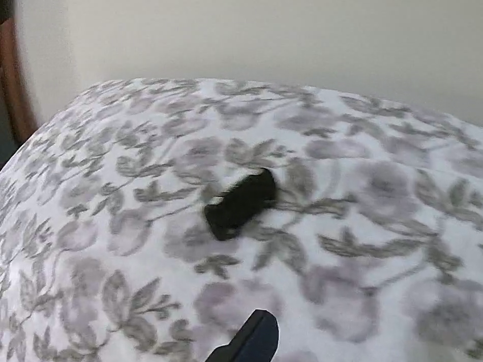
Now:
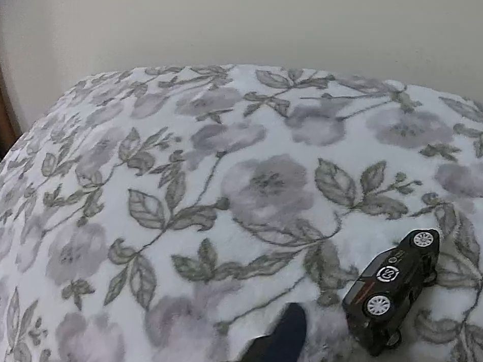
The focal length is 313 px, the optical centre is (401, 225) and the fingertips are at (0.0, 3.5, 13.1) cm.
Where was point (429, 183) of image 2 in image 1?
[299, 151]
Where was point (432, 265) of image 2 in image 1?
[274, 196]
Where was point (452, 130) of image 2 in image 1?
[338, 118]
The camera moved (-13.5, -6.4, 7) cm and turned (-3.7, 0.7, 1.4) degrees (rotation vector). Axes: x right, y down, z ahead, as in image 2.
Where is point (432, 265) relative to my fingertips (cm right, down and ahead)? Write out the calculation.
In image 1: (274, 196)
Lens distortion: too large to triangulate
Estimated depth ≈ 17.5 cm
Right of the camera = (x - centre x) * depth / focal length = (432 - 401) * 17.5 / 313 = 1.7 cm
Down from the camera = (y - centre y) * depth / focal length = (265 - 225) * 17.5 / 313 = 2.2 cm
From the fingertips = (right, down, depth) - fingertips = (1.7, 2.2, 17.5) - (0.0, 3.5, 13.1) = (1.7, -1.3, 4.4) cm
Between the fingers? no
